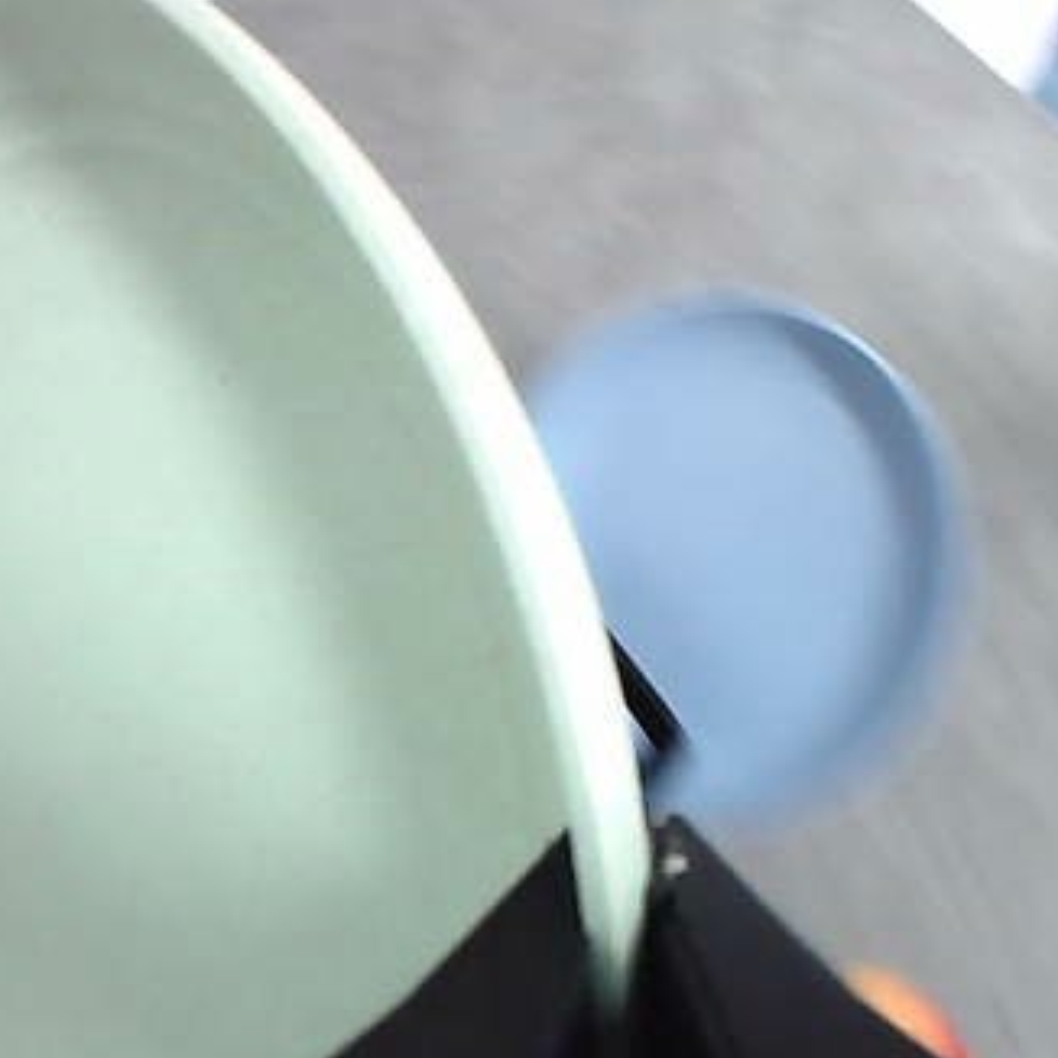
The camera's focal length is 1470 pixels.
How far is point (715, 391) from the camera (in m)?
0.559
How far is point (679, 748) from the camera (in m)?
0.532
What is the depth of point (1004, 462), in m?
0.770
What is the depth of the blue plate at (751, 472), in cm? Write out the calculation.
Actual size ≈ 18.6 cm
Edges: (695, 292), (848, 781)
Size in the image = √((848 - 695)² + (781 - 292)²) = 512 px
Depth = focal length · actual size / size in the image = 1470 · 18.6 / 512 = 53.4 cm
